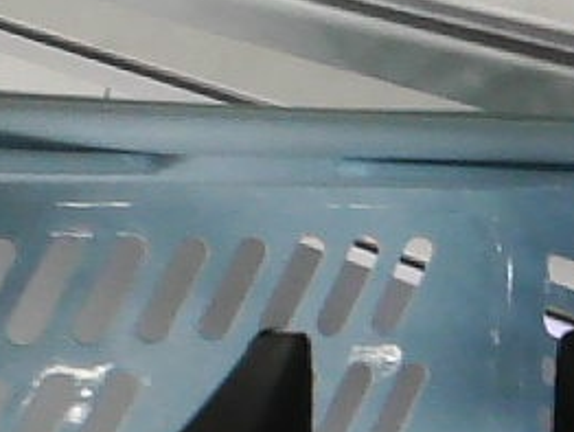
What is the distance between the surface at (526, 343) and the surface at (329, 38), measured point to point?

About 9.7 centimeters

How far does the surface at (496, 428) lie from the point of view of this shot?

About 29.2 centimeters

depth from camera for the surface at (329, 38)

About 29.2 centimeters

Looking at this photo, is the surface at (526, 343) or the surface at (53, 110) farther from where the picture was taken?

The surface at (526, 343)

Depth estimate for the surface at (498, 172), please.

About 20.4 centimeters

Taking depth into account, what's the distance between the surface at (268, 360) and the surface at (498, 172)?

About 10.2 centimeters

Give me the range from the camera to the surface at (268, 360).

About 11.3 centimeters

Find the distance between the surface at (104, 351) and the camera.

About 28.6 centimeters

